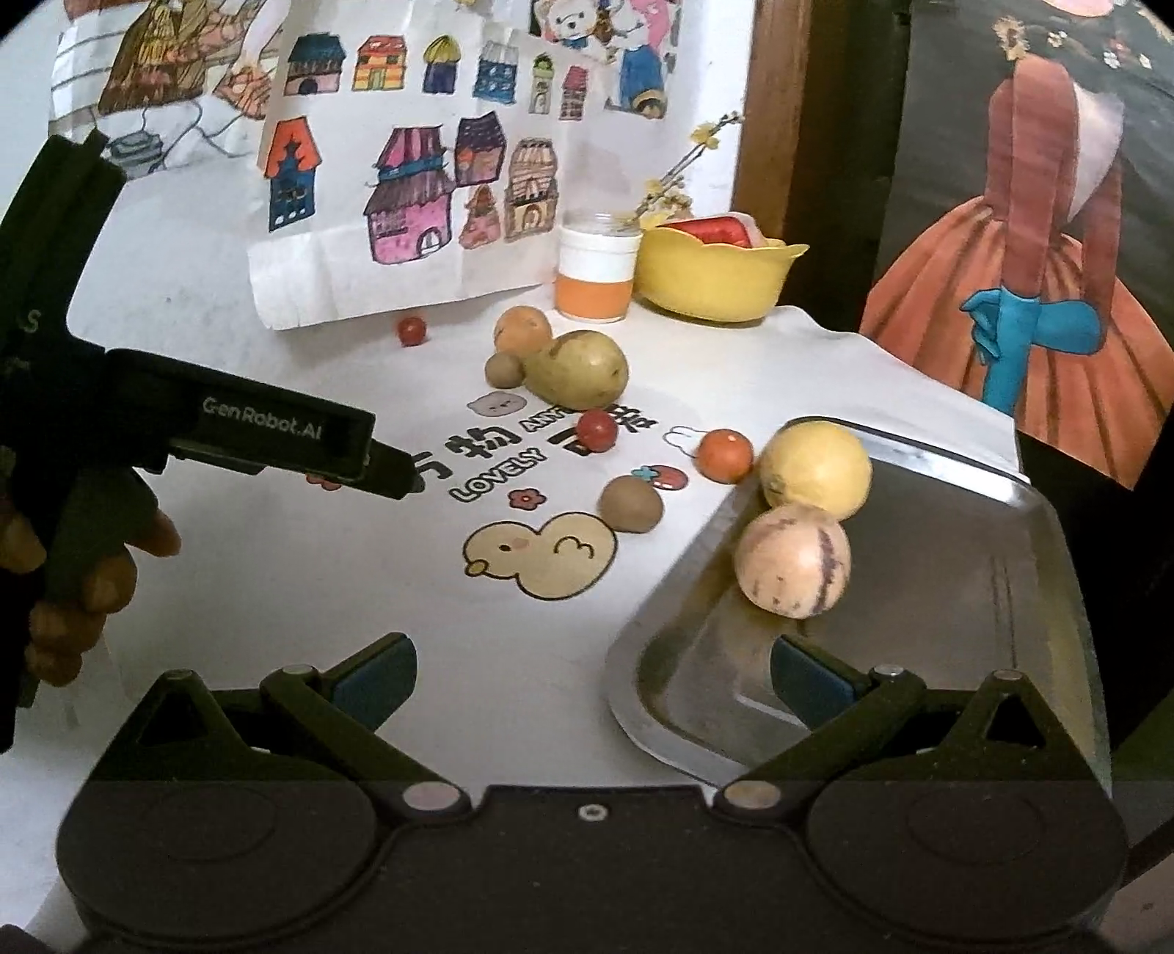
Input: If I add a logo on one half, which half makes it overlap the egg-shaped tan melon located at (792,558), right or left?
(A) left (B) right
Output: B
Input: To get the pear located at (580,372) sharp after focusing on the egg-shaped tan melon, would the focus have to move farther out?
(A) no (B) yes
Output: B
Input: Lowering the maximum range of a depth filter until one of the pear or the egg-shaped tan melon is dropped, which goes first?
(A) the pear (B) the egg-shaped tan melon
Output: A
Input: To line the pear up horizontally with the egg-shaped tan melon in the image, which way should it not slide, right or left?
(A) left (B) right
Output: A
